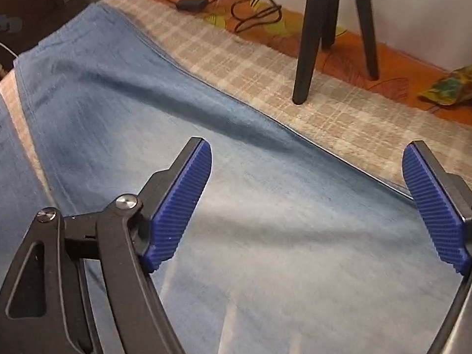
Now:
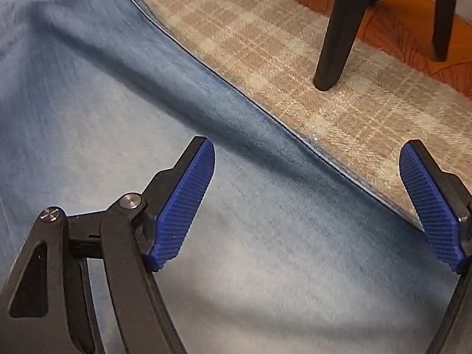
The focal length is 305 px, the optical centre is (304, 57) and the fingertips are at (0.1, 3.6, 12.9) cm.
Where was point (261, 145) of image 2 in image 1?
[265, 134]
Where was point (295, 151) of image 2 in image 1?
[285, 135]
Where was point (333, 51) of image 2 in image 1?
[301, 79]
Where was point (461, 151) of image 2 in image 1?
[387, 131]
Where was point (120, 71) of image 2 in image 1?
[164, 102]
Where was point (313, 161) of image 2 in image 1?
[296, 139]
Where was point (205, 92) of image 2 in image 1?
[229, 108]
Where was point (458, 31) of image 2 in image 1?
[387, 59]
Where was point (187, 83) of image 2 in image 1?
[217, 105]
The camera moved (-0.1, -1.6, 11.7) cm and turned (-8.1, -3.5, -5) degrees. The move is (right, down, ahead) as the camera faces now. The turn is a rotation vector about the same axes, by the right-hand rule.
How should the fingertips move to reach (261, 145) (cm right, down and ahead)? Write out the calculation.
Same point in image 1: (265, 134)
Lens distortion: small
Corrected for the turn = (265, 134) rotated by (8.1, 3.5, 5) degrees = (280, 86)
Parallax in y = 86 - 145 = -59 px
Pixels from centre = 86 - 57 = 29 px
Depth = (focal length × move down - pixels from centre × move ahead) / parallax = (305 × (-1.6) - 29 × 11.7) / (-59) = (-488 - 339.3) / (-59) = -827.3 / (-59) = 14.0 cm
Right of the camera ≈ -2.1 cm
Down from the camera ≈ 4.2 cm
Offset = (right, down, depth) - fingertips = (-2.1, 4.2, 14.0) - (0.1, 3.6, 12.9) = (-2.2, 0.6, 1.1) cm
Between the fingers? maybe
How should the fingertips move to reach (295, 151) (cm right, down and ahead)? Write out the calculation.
Same point in image 1: (285, 135)
Lens distortion: small
Corrected for the turn = (285, 135) rotated by (8.1, 3.5, 5) degrees = (299, 89)
Parallax in y = 89 - 151 = -62 px
Pixels from centre = 89 - 57 = 32 px
Depth = (focal length × move down - pixels from centre × move ahead) / parallax = (305 × (-1.6) - 32 × 11.7) / (-62) = (-488 - 374.4) / (-62) = -862.4 / (-62) = 13.9 cm
Right of the camera = (x - centre x) × depth / focal length = (295 - 304) × 13.9 / 305 = -0.4 cm
Down from the camera = (y - centre y) × depth / focal length = (151 - 57) × 13.9 / 305 = 4.3 cm
Offset = (right, down, depth) - fingertips = (-0.4, 4.3, 13.9) - (0.1, 3.6, 12.9) = (-0.5, 0.7, 1.0) cm
Between the fingers? maybe
